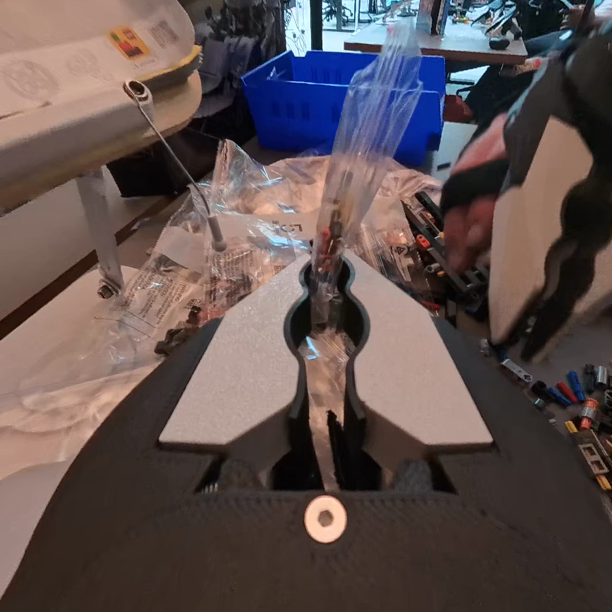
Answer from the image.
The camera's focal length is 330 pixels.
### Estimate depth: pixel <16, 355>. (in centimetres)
28.2

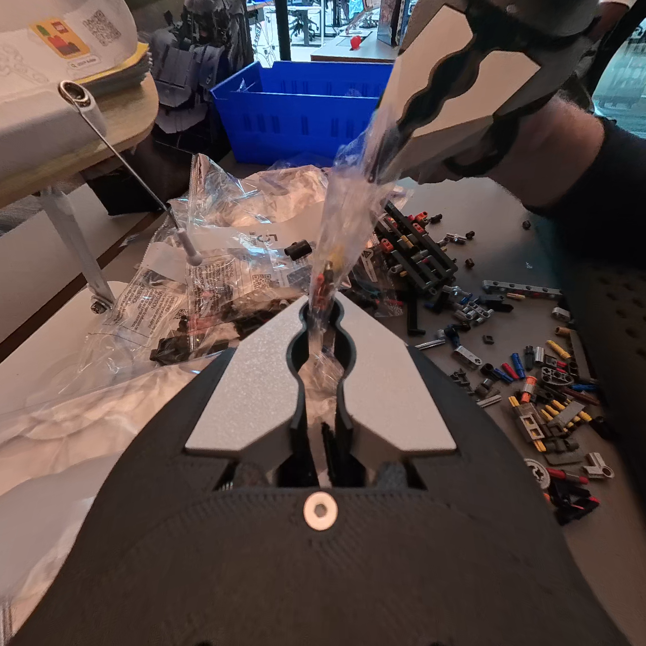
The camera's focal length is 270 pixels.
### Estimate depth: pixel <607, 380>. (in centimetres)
21.2

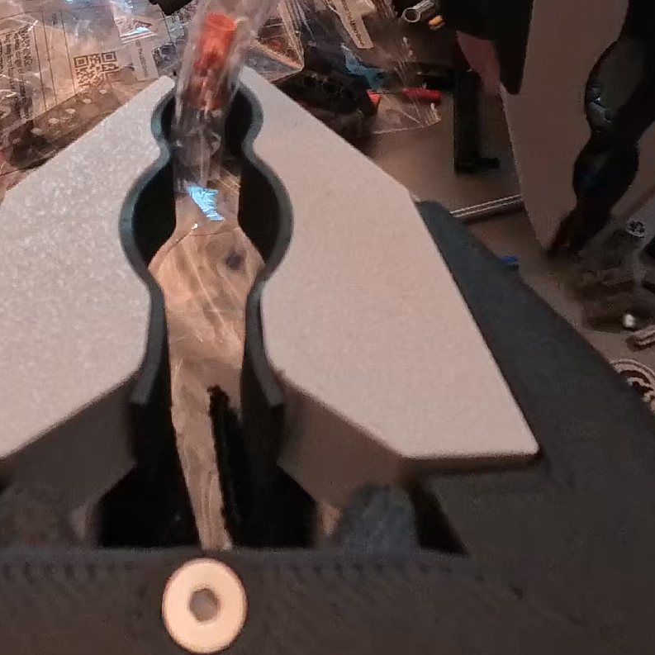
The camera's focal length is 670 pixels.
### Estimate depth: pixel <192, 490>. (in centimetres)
21.4

